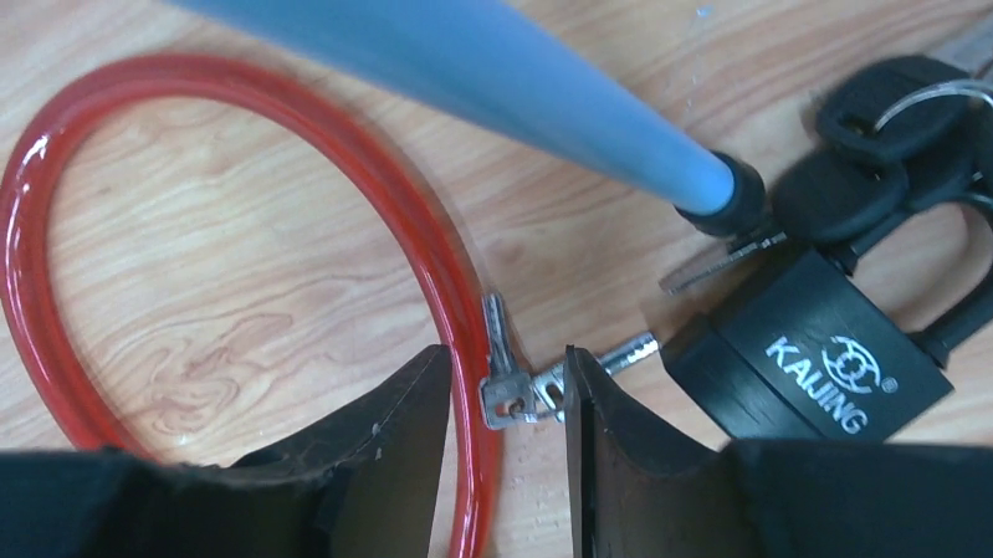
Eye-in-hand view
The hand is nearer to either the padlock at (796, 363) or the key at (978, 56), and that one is the padlock.
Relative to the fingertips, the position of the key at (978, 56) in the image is higher.
